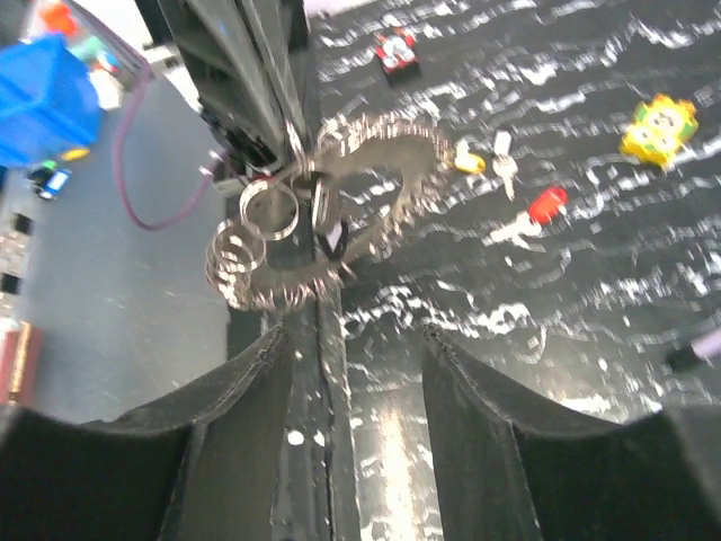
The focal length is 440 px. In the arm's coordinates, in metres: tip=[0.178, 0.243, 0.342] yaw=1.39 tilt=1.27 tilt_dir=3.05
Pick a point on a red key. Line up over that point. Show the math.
Red key: at (546, 205)
Where the gripper would land: (452, 417)
Gap right in the image ≈ 0.120 m
Gap up in the image ≈ 0.219 m
Image right, in the arm's axes = (cos(yaw), sin(yaw)) = (cos(1.39), sin(1.39)) = (0.180, 0.984)
Image up, in the arm's axes = (-sin(yaw), cos(yaw)) = (-0.984, 0.180)
Move = gap right · image right + gap up · image up = 0.120 · (0.180, 0.984) + 0.219 · (-0.984, 0.180) = (-0.194, 0.157) m
New position = tip + move = (0.178, 0.243) + (-0.194, 0.157) = (-0.016, 0.400) m
Length of the move = √((-0.194)² + 0.157²) = 0.250 m
Already lined up (within 0.02 m)? 0.250 ≥ 0.02, so no
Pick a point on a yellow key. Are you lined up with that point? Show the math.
Yellow key: at (468, 161)
Where the gripper would land: (452, 417)
Gap right in the image ≈ 0.041 m
Gap up in the image ≈ 0.292 m
Image right, in the arm's axes = (cos(yaw), sin(yaw)) = (cos(1.39), sin(1.39)) = (0.180, 0.984)
Image up, in the arm's axes = (-sin(yaw), cos(yaw)) = (-0.984, 0.180)
Move = gap right · image right + gap up · image up = 0.041 · (0.180, 0.984) + 0.292 · (-0.984, 0.180) = (-0.280, 0.093) m
New position = tip + move = (0.178, 0.243) + (-0.280, 0.093) = (-0.102, 0.336) m
Length of the move = √((-0.280)² + 0.093²) = 0.295 m
Lined up (within 0.02 m)? 0.295 ≥ 0.02, so no
